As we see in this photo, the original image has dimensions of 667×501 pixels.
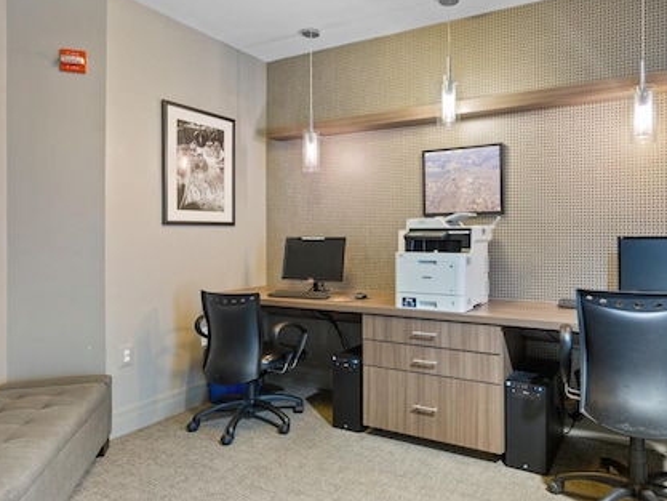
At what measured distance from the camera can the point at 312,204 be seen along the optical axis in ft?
13.5

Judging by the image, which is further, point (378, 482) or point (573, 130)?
point (573, 130)

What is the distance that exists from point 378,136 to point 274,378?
2.31 meters

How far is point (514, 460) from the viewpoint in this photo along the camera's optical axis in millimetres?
2502

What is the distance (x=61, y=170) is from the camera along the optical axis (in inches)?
123

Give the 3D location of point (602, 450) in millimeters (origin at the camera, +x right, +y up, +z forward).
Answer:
(1649, -1228, 2662)

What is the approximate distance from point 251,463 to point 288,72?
3177mm

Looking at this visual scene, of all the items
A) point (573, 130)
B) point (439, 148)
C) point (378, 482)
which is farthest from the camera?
point (439, 148)

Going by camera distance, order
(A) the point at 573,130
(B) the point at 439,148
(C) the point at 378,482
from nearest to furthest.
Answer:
(C) the point at 378,482 → (A) the point at 573,130 → (B) the point at 439,148

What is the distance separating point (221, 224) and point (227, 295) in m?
1.05

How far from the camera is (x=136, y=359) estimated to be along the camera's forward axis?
3356 mm

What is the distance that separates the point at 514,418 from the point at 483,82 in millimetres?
2291

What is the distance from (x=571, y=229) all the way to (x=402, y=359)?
1408 mm

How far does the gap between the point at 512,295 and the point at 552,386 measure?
2.60ft

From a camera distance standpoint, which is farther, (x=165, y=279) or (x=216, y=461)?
(x=165, y=279)

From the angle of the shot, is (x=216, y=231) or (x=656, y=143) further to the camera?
(x=216, y=231)

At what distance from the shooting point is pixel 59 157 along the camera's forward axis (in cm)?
312

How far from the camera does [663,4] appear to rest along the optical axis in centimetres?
261

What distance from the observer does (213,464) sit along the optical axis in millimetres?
2761

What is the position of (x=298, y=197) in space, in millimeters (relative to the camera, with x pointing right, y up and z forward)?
(-290, 465, 4208)

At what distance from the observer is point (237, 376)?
3.02m

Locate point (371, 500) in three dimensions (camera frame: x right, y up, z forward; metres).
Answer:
(0.20, -1.24, 2.29)

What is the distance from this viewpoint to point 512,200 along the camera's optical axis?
10.4 ft
